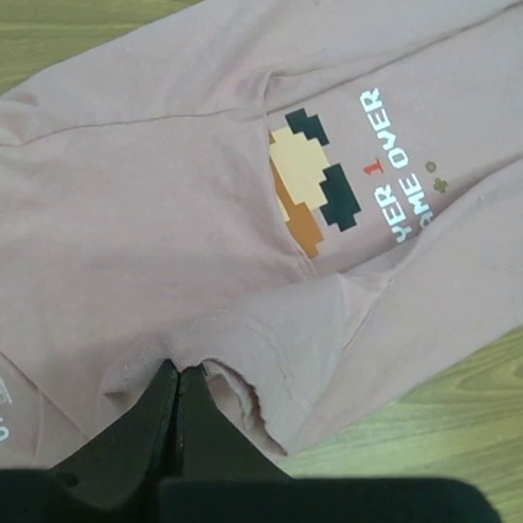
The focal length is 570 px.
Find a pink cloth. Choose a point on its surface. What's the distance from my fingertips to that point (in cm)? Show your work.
Where the fingertips would meet: at (180, 373), depth ≈ 14.9 cm
Pink cloth: at (317, 183), depth ≈ 35.8 cm
Forward = object depth - fingertip depth = 35.8 - 14.9 = 20.9 cm
Right of the fingertips ≈ 7.8 cm
Down from the fingertips ≈ -9.4 cm
Total distance = sqrt(forward^2 + right^2 + down^2) = sqrt(20.9^2 + 7.8^2 + (-9.4)^2) = 24.2 cm
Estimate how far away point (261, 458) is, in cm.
8.4
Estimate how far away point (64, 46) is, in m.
0.33
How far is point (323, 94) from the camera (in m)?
0.36
